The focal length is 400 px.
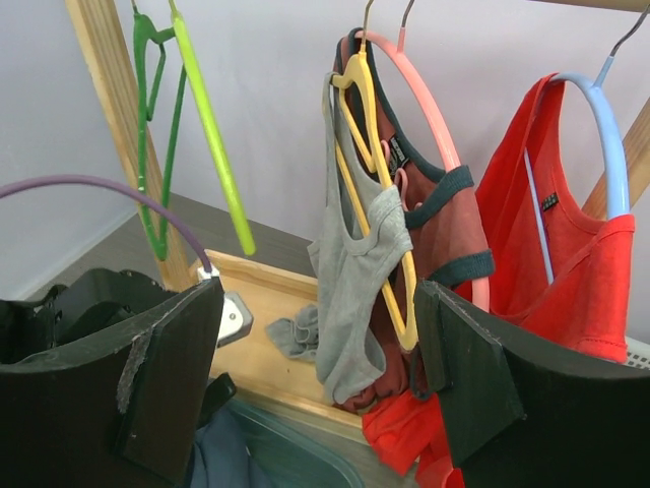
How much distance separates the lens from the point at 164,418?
0.328 feet

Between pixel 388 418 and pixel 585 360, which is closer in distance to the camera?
pixel 585 360

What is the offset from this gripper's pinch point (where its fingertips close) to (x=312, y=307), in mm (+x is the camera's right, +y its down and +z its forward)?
(-22, 91, 531)

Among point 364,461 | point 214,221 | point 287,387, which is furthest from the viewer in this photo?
point 214,221

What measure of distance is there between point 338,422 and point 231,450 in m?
0.151

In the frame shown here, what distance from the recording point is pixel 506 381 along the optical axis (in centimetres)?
8.0

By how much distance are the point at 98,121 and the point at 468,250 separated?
848 millimetres

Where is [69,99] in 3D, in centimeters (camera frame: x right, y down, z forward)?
(-49.7, -27.9, 76.1)

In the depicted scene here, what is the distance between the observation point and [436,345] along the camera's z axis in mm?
130

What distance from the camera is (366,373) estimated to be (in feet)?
1.504

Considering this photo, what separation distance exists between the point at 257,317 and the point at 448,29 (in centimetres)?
54.6

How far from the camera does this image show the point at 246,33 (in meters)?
0.647

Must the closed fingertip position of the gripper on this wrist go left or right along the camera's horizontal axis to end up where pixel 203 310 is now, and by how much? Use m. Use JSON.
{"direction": "left", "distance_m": 0.038}

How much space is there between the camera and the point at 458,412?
0.109 meters

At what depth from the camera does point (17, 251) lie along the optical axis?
30.08 inches

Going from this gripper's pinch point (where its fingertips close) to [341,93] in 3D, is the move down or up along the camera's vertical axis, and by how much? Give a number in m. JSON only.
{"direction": "up", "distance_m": 0.180}

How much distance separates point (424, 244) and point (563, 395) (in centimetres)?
26.7

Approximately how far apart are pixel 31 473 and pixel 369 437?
20.73 inches

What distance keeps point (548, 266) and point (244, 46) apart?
1.925 feet

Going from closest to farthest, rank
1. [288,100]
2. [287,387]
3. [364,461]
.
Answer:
1. [364,461]
2. [287,387]
3. [288,100]

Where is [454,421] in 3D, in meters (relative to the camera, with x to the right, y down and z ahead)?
(0.036, 0.050, 0.112)

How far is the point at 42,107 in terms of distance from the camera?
28.31 inches

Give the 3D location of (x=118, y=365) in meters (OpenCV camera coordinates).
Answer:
(-0.042, 0.024, 0.079)

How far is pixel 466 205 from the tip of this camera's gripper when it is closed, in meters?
0.157

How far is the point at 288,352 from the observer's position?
0.664 meters

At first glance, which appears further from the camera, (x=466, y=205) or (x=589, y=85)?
(x=589, y=85)

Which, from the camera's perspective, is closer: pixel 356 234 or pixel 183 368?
pixel 183 368
